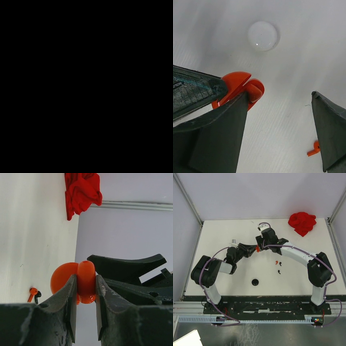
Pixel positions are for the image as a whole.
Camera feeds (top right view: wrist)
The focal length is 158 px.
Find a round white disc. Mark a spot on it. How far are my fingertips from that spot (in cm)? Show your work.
Where the fingertips would meet: at (280, 94), depth: about 14.9 cm
Round white disc: at (262, 35), depth: about 25.7 cm
Ahead = object depth - fingertip depth = 25.7 - 14.9 = 10.8 cm
Right of the fingertips: about -2.9 cm
Down from the fingertips: about -8.3 cm
Total distance = sqrt(ahead^2 + right^2 + down^2) = sqrt(10.8^2 + (-2.9)^2 + (-8.3)^2) = 13.9 cm
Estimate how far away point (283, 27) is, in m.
0.275
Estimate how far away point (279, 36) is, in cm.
27.5
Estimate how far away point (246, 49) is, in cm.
27.7
